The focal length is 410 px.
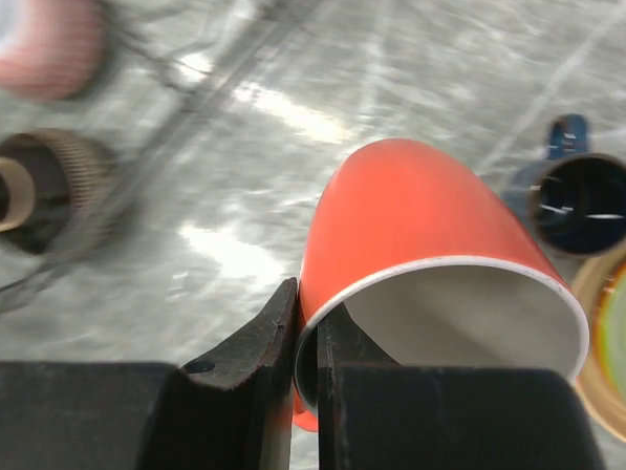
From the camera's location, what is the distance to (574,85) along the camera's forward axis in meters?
0.303

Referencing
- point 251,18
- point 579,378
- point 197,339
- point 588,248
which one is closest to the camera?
point 588,248

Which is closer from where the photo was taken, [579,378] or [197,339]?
[579,378]

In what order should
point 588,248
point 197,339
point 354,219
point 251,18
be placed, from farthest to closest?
point 197,339, point 251,18, point 588,248, point 354,219

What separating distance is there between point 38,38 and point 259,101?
0.166 m

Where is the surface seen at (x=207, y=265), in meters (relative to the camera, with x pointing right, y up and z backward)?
(-0.095, -0.028, -0.374)

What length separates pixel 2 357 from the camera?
1.408ft

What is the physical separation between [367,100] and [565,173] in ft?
0.512

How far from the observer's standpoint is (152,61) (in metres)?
0.360

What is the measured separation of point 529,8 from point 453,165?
241 mm

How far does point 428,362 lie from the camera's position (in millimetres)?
156

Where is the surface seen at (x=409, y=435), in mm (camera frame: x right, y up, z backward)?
(7, -15, -30)

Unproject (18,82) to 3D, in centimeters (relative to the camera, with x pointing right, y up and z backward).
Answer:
(-22.9, 11.8, -32.4)

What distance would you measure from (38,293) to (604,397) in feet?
1.680

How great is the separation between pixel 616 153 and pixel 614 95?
0.042 metres

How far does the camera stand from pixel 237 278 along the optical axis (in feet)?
1.214

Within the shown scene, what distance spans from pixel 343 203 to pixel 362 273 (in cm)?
4.1

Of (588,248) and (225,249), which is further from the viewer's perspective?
(225,249)

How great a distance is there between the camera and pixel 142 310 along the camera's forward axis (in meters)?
0.392

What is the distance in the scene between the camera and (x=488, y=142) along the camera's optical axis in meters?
0.318

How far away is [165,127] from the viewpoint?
0.365 meters

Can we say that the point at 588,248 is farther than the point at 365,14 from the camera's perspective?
No

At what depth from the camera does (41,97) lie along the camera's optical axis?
1.128 ft
